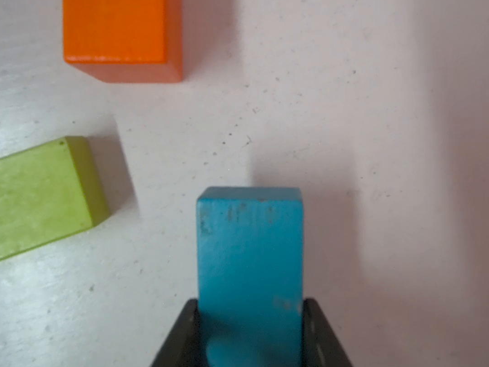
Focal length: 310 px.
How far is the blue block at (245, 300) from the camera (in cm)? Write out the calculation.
Real size ~ 2.8 cm
Opposite edges: (198, 300), (301, 300)
Size in pixels = 301 - 198 = 103 px
Depth = focal length * real size / size in pixels = 310 * 2.8 / 103 = 8.4 cm
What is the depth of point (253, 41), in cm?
12.0
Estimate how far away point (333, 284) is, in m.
0.12
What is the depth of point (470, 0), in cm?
12.9
